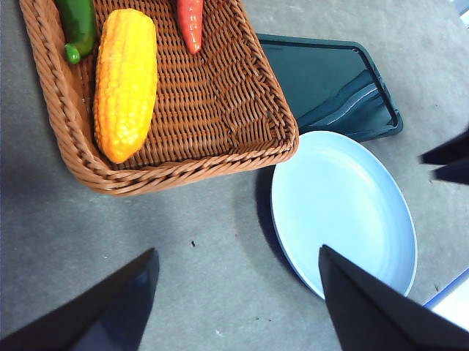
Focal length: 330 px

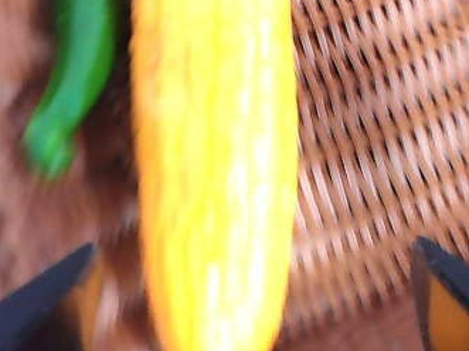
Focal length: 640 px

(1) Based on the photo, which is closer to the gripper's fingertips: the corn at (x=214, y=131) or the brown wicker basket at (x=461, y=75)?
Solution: corn
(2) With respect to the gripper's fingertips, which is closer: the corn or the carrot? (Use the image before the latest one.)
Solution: corn
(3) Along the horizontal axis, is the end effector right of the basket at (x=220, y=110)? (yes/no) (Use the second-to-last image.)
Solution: yes
